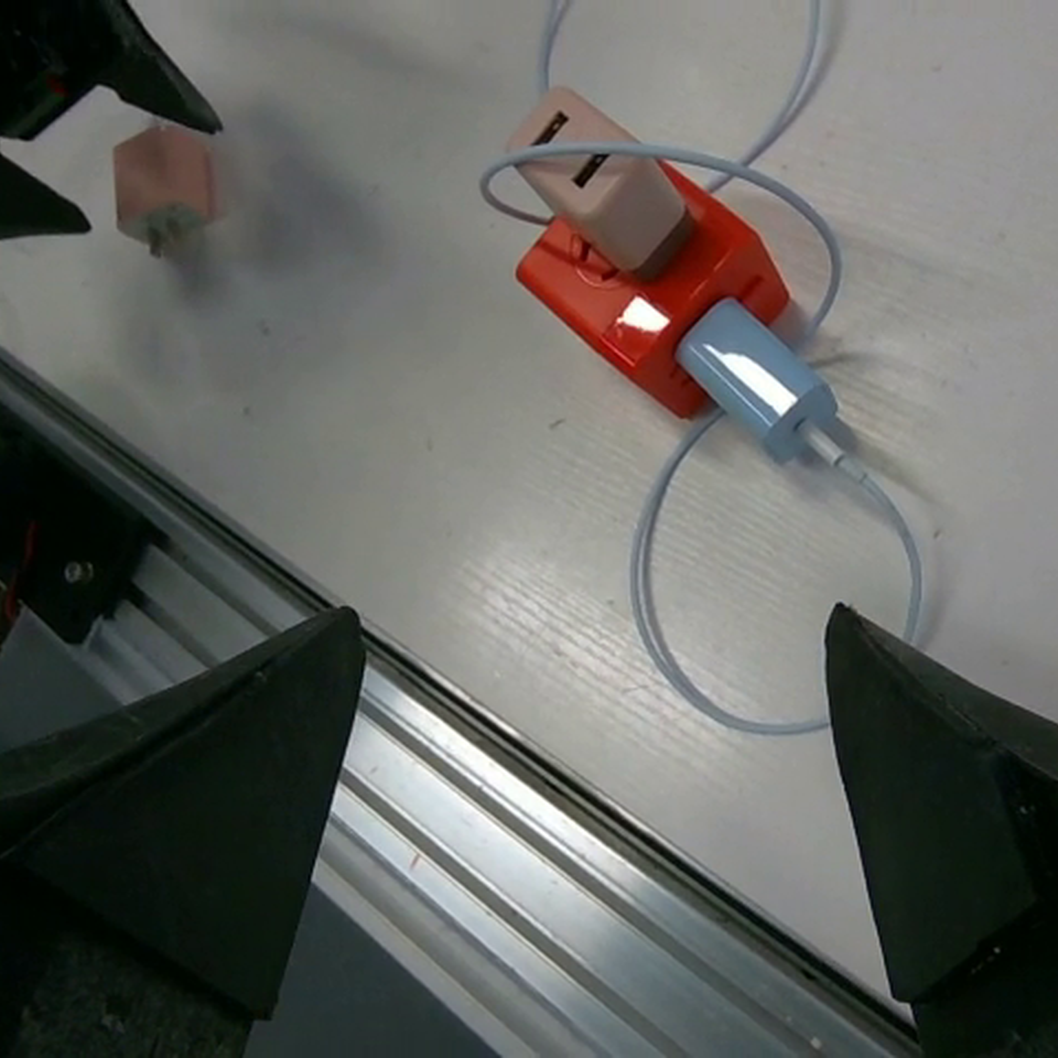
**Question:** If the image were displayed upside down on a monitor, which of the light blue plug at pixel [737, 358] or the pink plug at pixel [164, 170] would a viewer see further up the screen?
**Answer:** the light blue plug

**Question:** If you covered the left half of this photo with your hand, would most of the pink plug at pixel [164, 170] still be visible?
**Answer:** no

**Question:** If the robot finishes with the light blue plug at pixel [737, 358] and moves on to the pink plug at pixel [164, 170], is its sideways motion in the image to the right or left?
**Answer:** left

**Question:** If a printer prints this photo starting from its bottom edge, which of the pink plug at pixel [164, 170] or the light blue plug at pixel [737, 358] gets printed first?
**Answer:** the light blue plug

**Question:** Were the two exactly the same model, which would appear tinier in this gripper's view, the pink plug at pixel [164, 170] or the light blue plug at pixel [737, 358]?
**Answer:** the pink plug

